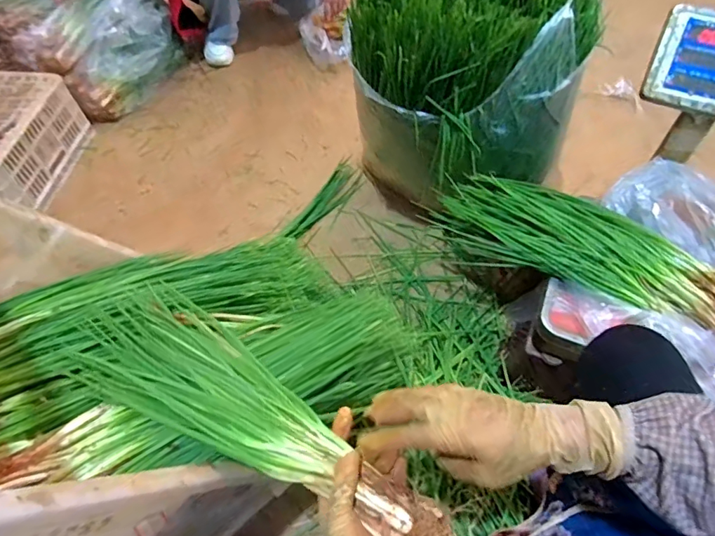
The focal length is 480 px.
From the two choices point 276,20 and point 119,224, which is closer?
point 119,224

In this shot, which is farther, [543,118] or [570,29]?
[543,118]

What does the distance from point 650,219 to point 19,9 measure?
1.76 metres

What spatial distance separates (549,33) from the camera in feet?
2.51

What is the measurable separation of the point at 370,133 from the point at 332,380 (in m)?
0.61

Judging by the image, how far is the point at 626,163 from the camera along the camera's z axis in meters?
1.46

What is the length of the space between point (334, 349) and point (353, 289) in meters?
0.43

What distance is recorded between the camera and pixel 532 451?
0.37 meters

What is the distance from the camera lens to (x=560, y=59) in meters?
0.78

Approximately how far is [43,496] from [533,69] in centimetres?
84.1

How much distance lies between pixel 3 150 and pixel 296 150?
0.68 meters

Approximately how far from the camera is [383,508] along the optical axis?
1.367 ft

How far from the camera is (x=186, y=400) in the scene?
53.9cm

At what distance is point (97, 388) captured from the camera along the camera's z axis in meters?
0.60

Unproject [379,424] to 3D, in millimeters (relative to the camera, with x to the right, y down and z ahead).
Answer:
(21, 140, 430)

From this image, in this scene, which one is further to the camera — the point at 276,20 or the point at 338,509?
the point at 276,20

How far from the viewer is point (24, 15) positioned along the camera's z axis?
147.2 cm

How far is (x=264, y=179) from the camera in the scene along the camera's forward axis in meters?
1.32

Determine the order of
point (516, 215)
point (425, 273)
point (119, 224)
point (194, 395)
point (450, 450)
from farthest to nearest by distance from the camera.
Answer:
point (119, 224) > point (425, 273) > point (516, 215) > point (194, 395) > point (450, 450)

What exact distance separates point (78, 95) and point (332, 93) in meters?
0.72

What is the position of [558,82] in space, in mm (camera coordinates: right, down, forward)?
(348, -320, 804)

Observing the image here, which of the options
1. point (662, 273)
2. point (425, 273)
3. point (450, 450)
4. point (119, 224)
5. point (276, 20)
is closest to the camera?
point (450, 450)

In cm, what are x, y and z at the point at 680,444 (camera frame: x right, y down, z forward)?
(24.6, 13.4, 34.8)
